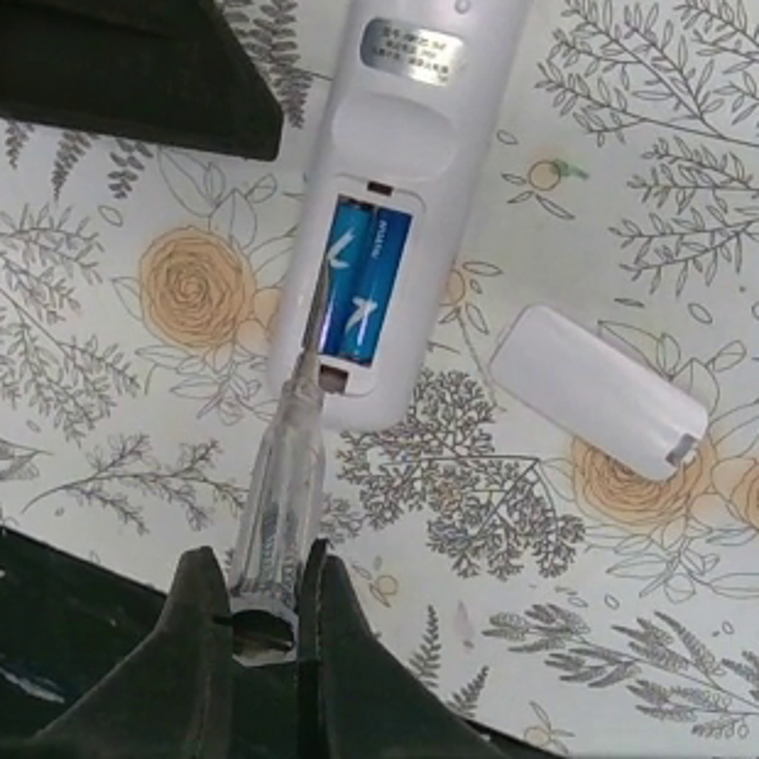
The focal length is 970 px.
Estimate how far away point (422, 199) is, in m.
0.257
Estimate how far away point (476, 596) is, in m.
0.315
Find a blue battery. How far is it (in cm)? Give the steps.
Position in the image: (375, 275)
Opposite edges: (352, 361), (396, 211)
Span in the image = √((396 − 352)² + (361 − 211)²) = 156 px
Physical span ≈ 4.4 cm
Distance = focal length × physical span ÷ span in the image = 970 × 4.4 ÷ 156 = 27.4 cm
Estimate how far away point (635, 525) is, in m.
0.290
